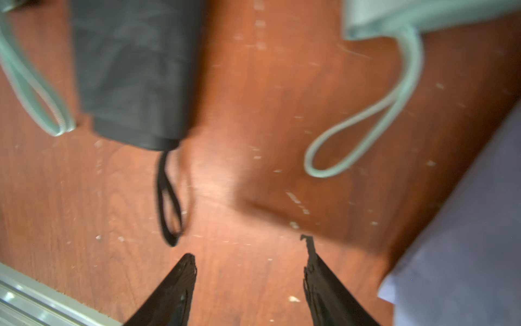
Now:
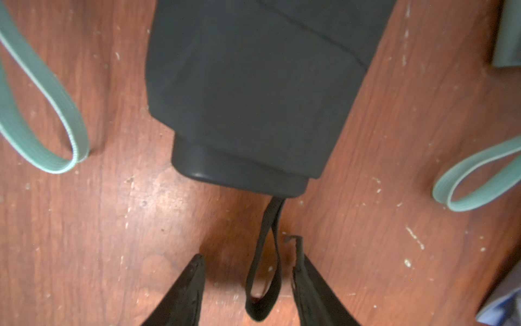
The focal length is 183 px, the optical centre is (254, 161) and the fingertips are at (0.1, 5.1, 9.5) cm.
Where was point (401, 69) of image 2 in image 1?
[258, 53]
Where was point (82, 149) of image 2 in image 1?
[67, 122]
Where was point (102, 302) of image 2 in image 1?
[93, 219]
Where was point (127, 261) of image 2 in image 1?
[101, 195]
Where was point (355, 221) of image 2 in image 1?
[239, 182]
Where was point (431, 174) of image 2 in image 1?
[304, 144]
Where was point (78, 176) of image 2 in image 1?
[74, 140]
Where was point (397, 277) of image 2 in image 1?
[286, 237]
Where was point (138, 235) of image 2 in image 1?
[105, 178]
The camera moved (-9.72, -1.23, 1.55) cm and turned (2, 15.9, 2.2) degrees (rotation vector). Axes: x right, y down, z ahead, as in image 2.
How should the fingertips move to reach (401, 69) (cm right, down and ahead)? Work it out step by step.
Same point in image 1: (258, 53)
Lens distortion: small
Without the rotation = (258, 53) rotated by (-2, -15.9, -2.2) degrees = (202, 59)
Shift in x = 202 - 401 = -199 px
Pixels from centre = 202 - 254 = -52 px
Depth = (focal length · move right - pixels from centre · move ahead) / shift = (183 · (-9.72) - (-52) · 1.55) / (-199) = (-1778.76 - (-80.6)) / (-199) = -1698.16 / (-199) = 8.5 cm
Right of the camera ≈ 6.9 cm
Down from the camera ≈ -4.0 cm
From the fingertips = (right, down, depth) - fingertips = (6.9, -4.0, 8.5) - (0.1, 5.1, 9.5) = (6.8, -9.1, -1.0) cm
Between the fingers? no
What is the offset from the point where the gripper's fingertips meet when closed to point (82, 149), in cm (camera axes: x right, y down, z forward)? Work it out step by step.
Same point in image 1: (67, 122)
Lens distortion: small
Without the rotation = (67, 122) rotated by (-2, -15.9, -2.2) degrees = (-83, 124)
Shift in x = -83 - 82 = -165 px
Pixels from centre = -83 - 254 = -337 px
Depth = (focal length · move right - pixels from centre · move ahead) / shift = (183 · (-9.72) - (-337) · 1.55) / (-165) = (-1778.76 - (-522.35)) / (-165) = -1256.41 / (-165) = 7.6 cm
Right of the camera = (x - centre x) · depth / focal length = (82 - 254) · 7.6 / 183 = -7.1 cm
Down from the camera = (y - centre y) · depth / focal length = (149 - 161) · 7.6 / 183 = -0.5 cm
From the fingertips = (right, down, depth) - fingertips = (-7.1, -0.5, 7.6) - (0.1, 5.1, 9.5) = (-7.2, -5.6, -1.9) cm
Between the fingers? no
